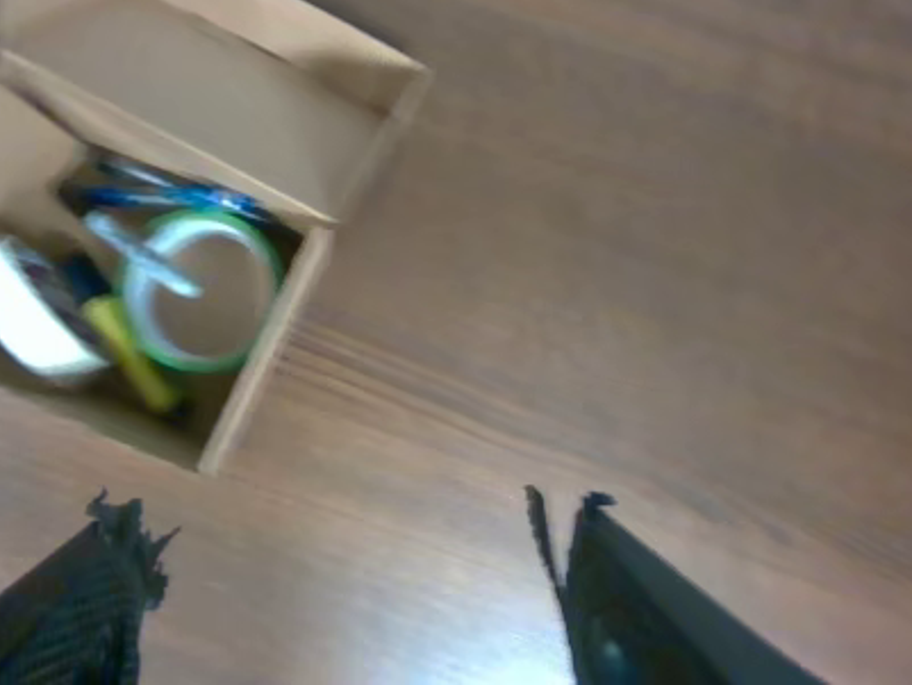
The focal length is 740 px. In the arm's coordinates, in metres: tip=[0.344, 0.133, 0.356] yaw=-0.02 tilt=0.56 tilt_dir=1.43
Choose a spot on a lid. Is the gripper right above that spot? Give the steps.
Lid: pixel (239, 83)
Going straight down, the gripper lands at: (315, 404)
Offset right in the picture ≈ -0.048 m
Offset up in the picture ≈ 0.186 m
Picture right, in the arm's axes = (cos(yaw), sin(yaw)) = (cos(-0.02), sin(-0.02)) = (1.000, -0.020)
Picture up, in the arm's axes = (-sin(yaw), cos(yaw)) = (0.020, 1.000)
Move = offset right × picture right + offset up × picture up = -0.048 × (1.000, -0.020) + 0.186 × (0.020, 1.000) = (-0.044, 0.187) m
New position = tip + move = (0.344, 0.133) + (-0.044, 0.187) = (0.300, 0.320) m
Distance to move = √((-0.044)² + 0.187²) = 0.192 m
Lined up (within 0.02 m)? 0.192 ≥ 0.02, so no
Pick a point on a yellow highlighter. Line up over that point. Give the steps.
Yellow highlighter: pixel (103, 312)
Going straight down, the gripper lands at: (315, 404)
Offset right in the picture ≈ -0.125 m
Offset up in the picture ≈ 0.053 m
Picture right, in the arm's axes = (cos(yaw), sin(yaw)) = (cos(-0.02), sin(-0.02)) = (1.000, -0.020)
Picture up, in the arm's axes = (-sin(yaw), cos(yaw)) = (0.020, 1.000)
Move = offset right × picture right + offset up × picture up = -0.125 × (1.000, -0.020) + 0.053 × (0.020, 1.000) = (-0.124, 0.056) m
New position = tip + move = (0.344, 0.133) + (-0.124, 0.056) = (0.220, 0.189) m
Distance to move = √((-0.124)² + 0.056²) = 0.136 m
Lined up before moving (within 0.02 m)? 0.136 ≥ 0.02, so no
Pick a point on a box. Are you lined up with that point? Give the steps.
Box: pixel (160, 60)
Going straight down, the gripper lands at: (315, 404)
Offset right in the picture ≈ -0.092 m
Offset up in the picture ≈ 0.194 m
Picture right, in the arm's axes = (cos(yaw), sin(yaw)) = (cos(-0.02), sin(-0.02)) = (1.000, -0.020)
Picture up, in the arm's axes = (-sin(yaw), cos(yaw)) = (0.020, 1.000)
Move = offset right × picture right + offset up × picture up = -0.092 × (1.000, -0.020) + 0.194 × (0.020, 1.000) = (-0.088, 0.196) m
New position = tip + move = (0.344, 0.133) + (-0.088, 0.196) = (0.256, 0.329) m
Distance to move = √((-0.088)² + 0.196²) = 0.215 m
Lined up (within 0.02 m)? 0.215 ≥ 0.02, so no
